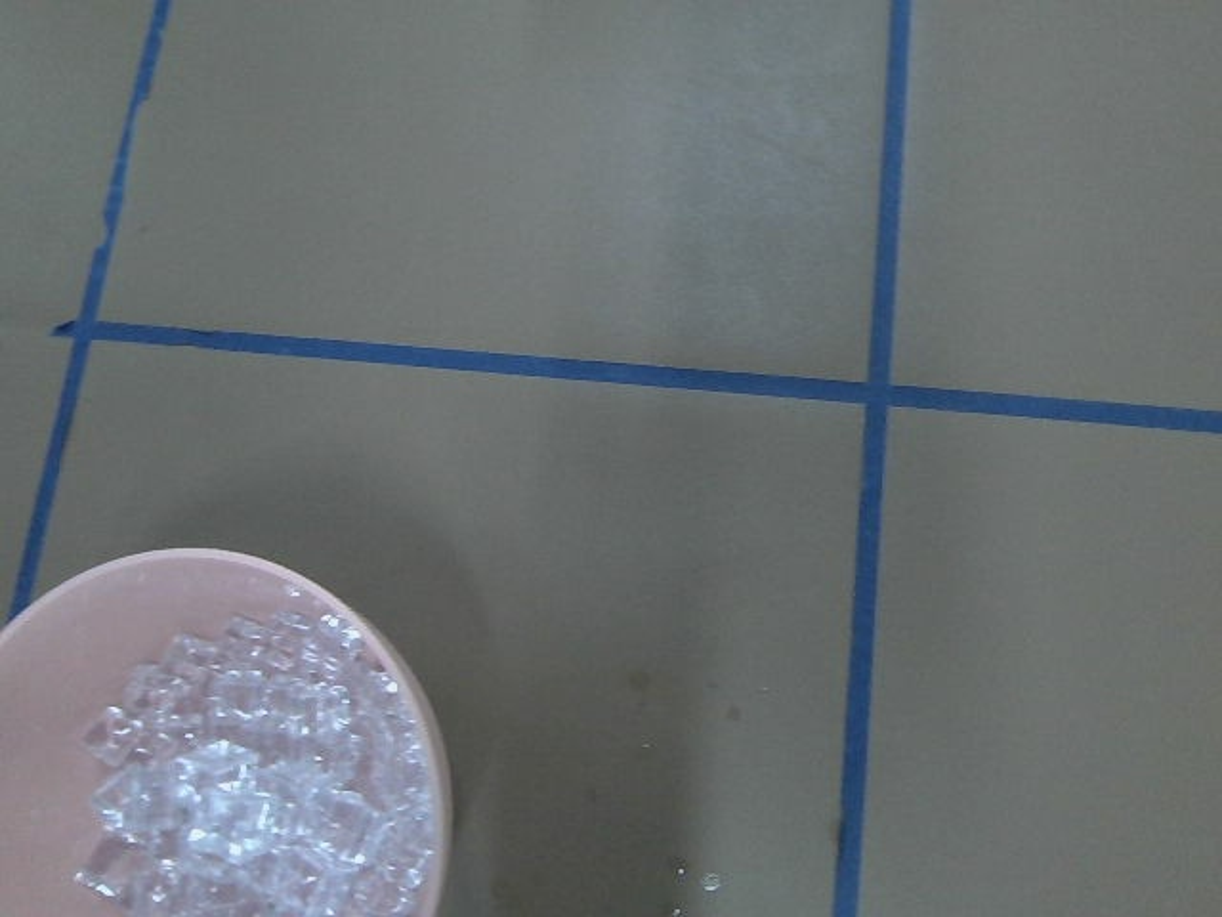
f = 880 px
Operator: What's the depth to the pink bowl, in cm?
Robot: 35.8cm.
